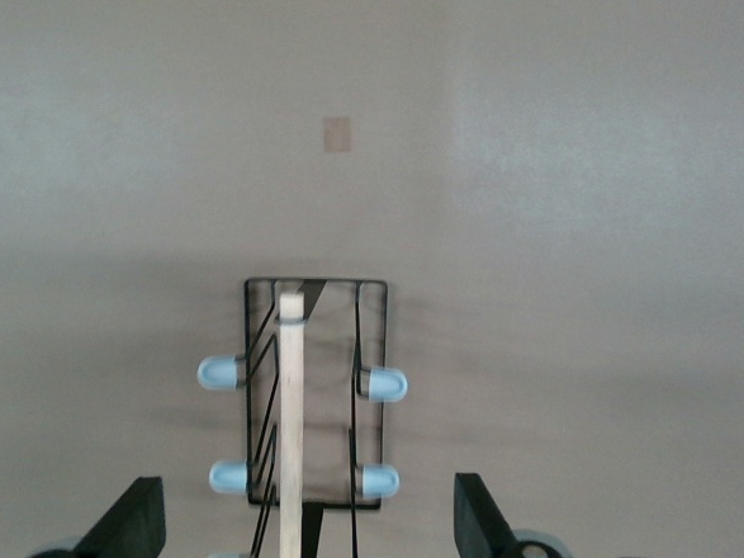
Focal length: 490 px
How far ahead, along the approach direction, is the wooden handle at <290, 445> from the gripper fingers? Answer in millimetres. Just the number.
124
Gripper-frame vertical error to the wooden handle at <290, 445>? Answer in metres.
down 0.036
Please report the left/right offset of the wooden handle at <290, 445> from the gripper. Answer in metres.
left 0.020
